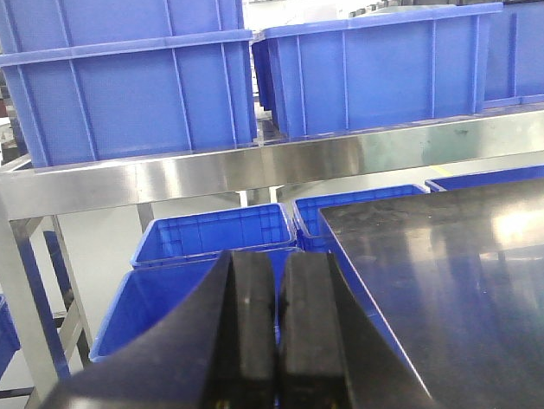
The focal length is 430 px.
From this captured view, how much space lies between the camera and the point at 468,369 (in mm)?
309

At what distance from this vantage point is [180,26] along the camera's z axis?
561mm

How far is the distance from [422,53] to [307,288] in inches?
24.35

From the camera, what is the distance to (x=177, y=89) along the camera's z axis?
0.59 meters

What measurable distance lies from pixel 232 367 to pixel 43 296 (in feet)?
2.15

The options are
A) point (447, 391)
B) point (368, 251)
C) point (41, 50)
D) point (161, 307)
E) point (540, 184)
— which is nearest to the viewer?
point (447, 391)

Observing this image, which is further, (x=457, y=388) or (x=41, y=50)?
(x=41, y=50)

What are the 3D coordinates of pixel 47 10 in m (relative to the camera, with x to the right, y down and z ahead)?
(-0.287, -0.247, 0.532)

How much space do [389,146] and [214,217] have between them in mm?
829

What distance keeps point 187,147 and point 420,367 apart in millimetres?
428

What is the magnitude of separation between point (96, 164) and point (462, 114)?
54.9 cm

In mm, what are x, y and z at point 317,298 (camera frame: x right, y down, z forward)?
(10, 21, 97)

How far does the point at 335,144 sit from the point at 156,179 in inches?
9.89

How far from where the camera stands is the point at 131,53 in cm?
56.2

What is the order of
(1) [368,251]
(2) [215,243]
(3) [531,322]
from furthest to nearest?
(2) [215,243]
(1) [368,251]
(3) [531,322]

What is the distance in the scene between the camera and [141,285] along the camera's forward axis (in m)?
1.01

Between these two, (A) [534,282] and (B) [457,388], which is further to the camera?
(A) [534,282]

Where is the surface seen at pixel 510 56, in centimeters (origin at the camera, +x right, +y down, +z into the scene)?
(41.9, -26.0, 75.2)

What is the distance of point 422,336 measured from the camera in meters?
0.35

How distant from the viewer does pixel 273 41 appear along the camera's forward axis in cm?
60.6

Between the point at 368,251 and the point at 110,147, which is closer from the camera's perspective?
the point at 368,251

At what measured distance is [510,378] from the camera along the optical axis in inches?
11.72

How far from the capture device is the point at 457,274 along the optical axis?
427mm
